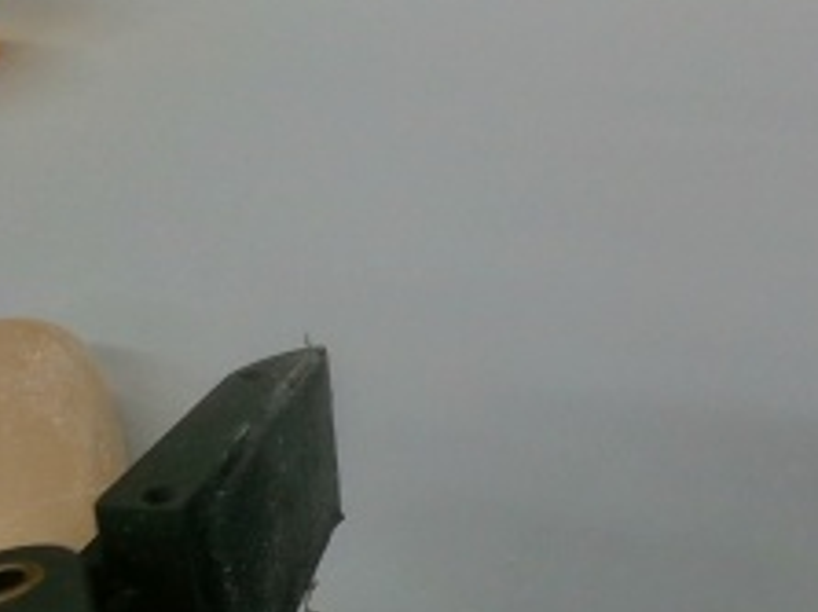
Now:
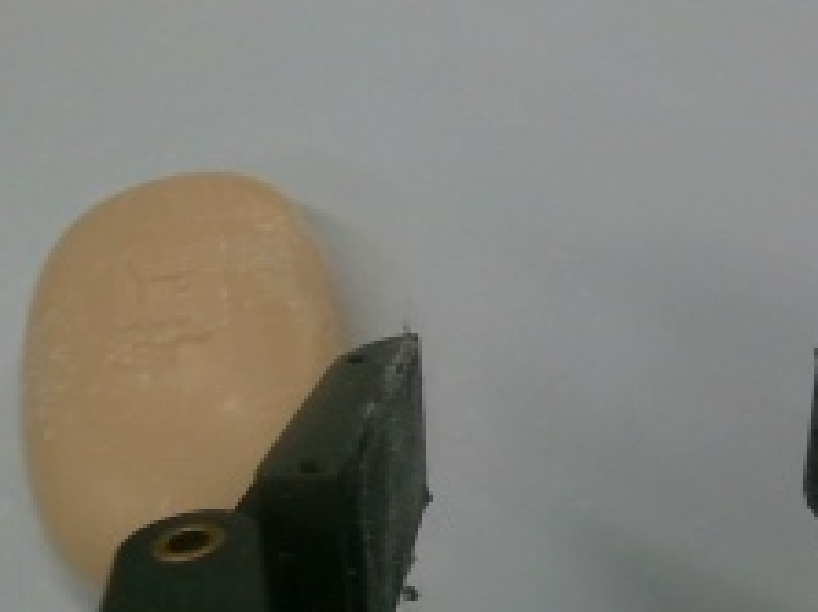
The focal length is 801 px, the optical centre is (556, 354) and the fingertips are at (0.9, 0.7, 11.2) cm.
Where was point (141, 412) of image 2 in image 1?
out of view
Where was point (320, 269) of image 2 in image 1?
[97, 386]
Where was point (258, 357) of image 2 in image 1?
[13, 475]
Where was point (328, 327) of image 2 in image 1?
[100, 438]
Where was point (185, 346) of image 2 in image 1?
out of view
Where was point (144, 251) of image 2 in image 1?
out of view
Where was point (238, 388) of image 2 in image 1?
out of view
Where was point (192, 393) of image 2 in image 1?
out of view
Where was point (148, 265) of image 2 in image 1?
out of view
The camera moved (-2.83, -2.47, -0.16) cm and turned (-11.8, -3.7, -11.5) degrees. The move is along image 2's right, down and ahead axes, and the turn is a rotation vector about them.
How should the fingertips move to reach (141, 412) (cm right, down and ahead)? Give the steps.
Same point in image 1: out of view, so can't triangulate
Depth ≈ 12.8 cm
Right of the camera = (x − centre x) × depth / focal length = (141 − 556) × 12.8 / 801 = -6.6 cm
Down from the camera = (y − centre y) × depth / focal length = (412 − 354) × 12.8 / 801 = 0.9 cm
Offset = (right, down, depth) − fingertips = (-6.6, 0.9, 12.8) − (0.9, 0.7, 11.2) = (-7.5, 0.2, 1.6) cm
Between the fingers? no
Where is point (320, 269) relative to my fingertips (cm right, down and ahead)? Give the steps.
Same point in image 1: (97, 386)
Lens distortion: small
Without the rotation = (97, 386) rotated by (11.8, 3.7, 11.5) degrees = (172, 136)
Shift in x = 172 − 320 = -148 px
Pixels from centre = 172 − 556 = -384 px
Depth = (focal length × move right − pixels from centre × move ahead) / shift = (801 × (-2.83) − (-384) × (-0.16)) / (-148) = (-2266.83 − 61.44) / (-148) = -2328.27 / (-148) = 15.7 cm
Right of the camera = (x − centre x) × depth / focal length = (320 − 556) × 15.7 / 801 = -4.6 cm
Down from the camera = (y − centre y) × depth / focal length = (269 − 354) × 15.7 / 801 = -1.7 cm
Offset = (right, down, depth) − fingertips = (-4.6, -1.7, 15.7) − (0.9, 0.7, 11.2) = (-5.5, -2.4, 4.5) cm
Between the fingers? no
